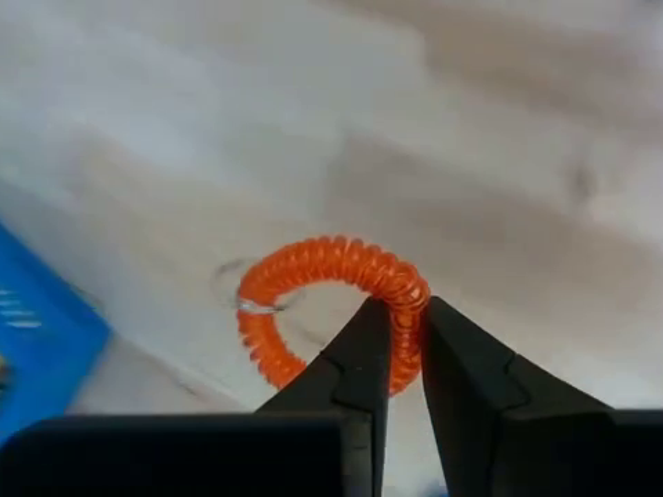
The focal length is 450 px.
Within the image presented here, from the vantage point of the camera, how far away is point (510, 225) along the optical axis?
0.172 metres

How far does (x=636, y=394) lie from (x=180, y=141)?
0.224 m

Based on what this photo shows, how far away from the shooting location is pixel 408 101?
0.180 meters

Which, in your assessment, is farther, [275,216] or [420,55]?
[275,216]

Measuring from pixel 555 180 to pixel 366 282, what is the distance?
0.100 m

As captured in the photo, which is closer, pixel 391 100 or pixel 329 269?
pixel 329 269

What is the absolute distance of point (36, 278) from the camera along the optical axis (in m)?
0.232

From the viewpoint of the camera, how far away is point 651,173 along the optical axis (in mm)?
152

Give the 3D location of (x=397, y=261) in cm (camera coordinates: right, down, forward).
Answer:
(1.6, 0.3, 10.9)

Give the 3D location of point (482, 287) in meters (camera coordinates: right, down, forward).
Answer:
(0.062, 0.016, 0.179)

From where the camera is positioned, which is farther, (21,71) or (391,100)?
(21,71)

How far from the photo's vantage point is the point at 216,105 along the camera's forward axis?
8.25 inches

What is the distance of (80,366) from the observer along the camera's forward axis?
227 millimetres

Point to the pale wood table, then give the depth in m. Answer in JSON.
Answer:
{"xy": [594, 235], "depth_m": 0.162}

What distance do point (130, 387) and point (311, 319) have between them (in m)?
0.112

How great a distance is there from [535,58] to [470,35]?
0.026 m

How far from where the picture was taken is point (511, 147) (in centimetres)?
16.8

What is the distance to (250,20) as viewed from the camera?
0.199 metres
